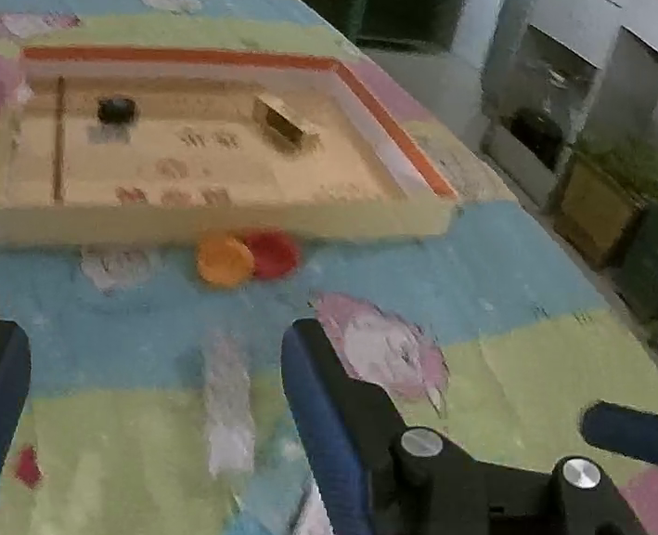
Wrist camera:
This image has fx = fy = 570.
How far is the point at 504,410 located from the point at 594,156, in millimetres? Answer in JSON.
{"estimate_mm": 1301}
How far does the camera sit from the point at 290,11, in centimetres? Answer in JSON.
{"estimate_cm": 72.7}
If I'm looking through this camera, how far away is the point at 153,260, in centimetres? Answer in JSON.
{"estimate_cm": 30.8}
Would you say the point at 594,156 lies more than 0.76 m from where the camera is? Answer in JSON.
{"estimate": true}
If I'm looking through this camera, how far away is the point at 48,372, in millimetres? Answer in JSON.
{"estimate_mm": 236}
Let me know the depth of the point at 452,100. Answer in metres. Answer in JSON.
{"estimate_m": 2.067}
